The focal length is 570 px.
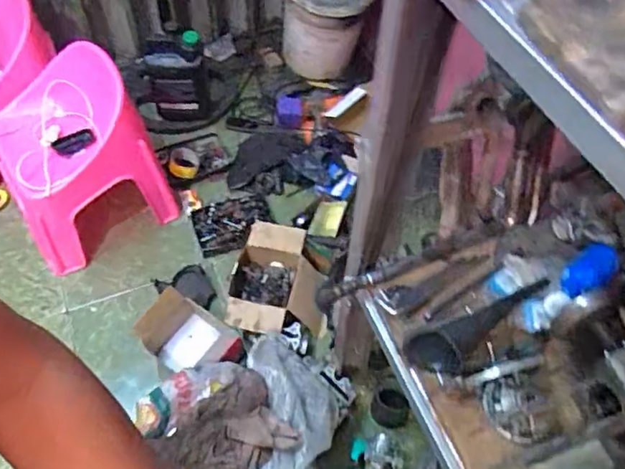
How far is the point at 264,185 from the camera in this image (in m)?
1.707

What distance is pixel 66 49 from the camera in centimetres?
148.0

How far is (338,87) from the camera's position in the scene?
6.301 ft

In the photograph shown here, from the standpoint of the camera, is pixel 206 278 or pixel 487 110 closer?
pixel 487 110

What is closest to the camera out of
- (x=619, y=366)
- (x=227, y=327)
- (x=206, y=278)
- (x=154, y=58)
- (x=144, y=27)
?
(x=619, y=366)

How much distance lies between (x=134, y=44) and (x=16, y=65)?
1.599 feet

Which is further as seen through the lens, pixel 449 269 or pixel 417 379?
pixel 449 269

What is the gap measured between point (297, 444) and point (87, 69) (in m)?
1.068

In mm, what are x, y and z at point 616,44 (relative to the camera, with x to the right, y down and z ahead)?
(212, -133, 408)

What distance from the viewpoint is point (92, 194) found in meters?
1.440

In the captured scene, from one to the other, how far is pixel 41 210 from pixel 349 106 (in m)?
0.900

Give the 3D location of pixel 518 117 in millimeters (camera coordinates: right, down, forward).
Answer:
(285, -162, 803)

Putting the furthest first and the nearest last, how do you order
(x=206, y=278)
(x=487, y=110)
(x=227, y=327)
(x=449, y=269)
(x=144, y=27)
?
(x=144, y=27) > (x=206, y=278) > (x=227, y=327) > (x=449, y=269) > (x=487, y=110)

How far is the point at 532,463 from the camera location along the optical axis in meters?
0.779

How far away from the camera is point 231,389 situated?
1.182 meters

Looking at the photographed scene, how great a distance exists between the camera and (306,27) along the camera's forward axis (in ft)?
5.978

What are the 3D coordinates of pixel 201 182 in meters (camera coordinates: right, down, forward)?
(-0.345, -0.161, 1.753)

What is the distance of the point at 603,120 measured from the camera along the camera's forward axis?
38.4 centimetres

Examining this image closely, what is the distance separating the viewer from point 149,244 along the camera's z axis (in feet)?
5.198

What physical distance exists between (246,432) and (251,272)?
18.88 inches

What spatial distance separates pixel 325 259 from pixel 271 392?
1.298 ft

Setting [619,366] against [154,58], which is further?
[154,58]

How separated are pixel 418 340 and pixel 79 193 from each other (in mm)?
973
